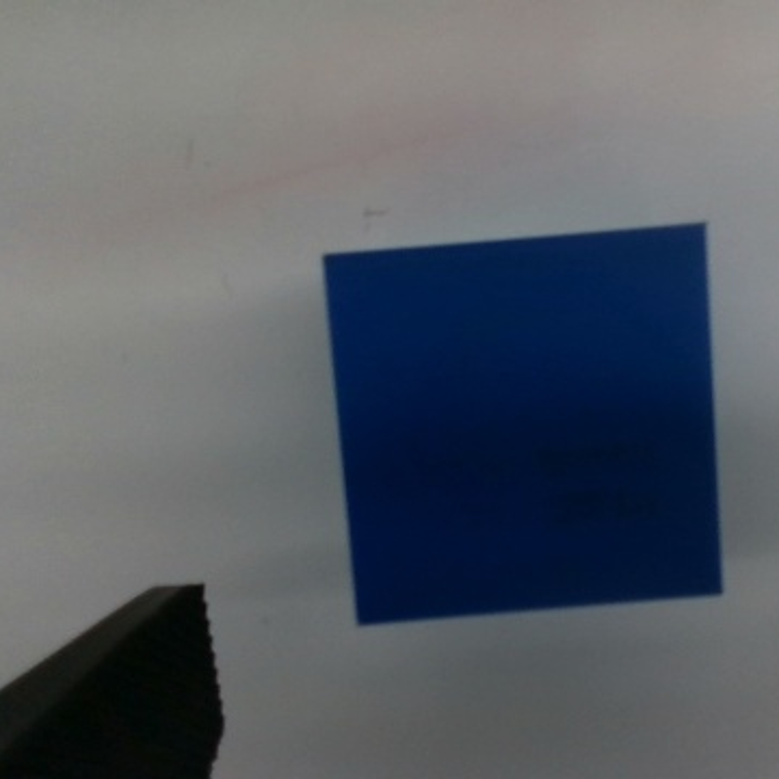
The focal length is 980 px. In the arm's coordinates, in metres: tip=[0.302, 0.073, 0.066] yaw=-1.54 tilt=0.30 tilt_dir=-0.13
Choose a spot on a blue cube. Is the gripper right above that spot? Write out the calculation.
Blue cube: at (526, 423)
Spot straight below the gripper: (567, 622)
Error right in the picture ≈ -0.005 m
Error up in the picture ≈ 0.028 m
Picture right, in the arm's axes = (cos(yaw), sin(yaw)) = (cos(-1.54), sin(-1.54)) = (0.031, -1.000)
Picture up, in the arm's axes = (-sin(yaw), cos(yaw)) = (1.000, 0.031)
Move = error right · picture right + error up · picture up = -0.005 · (0.031, -1.000) + 0.028 · (1.000, 0.031) = (0.028, 0.006) m
New position = tip + move = (0.302, 0.073) + (0.028, 0.006) = (0.330, 0.079) m
Distance to move = √(0.028² + 0.006²) = 0.029 m
Lined up (within 0.02 m)? 0.029 ≥ 0.02, so no
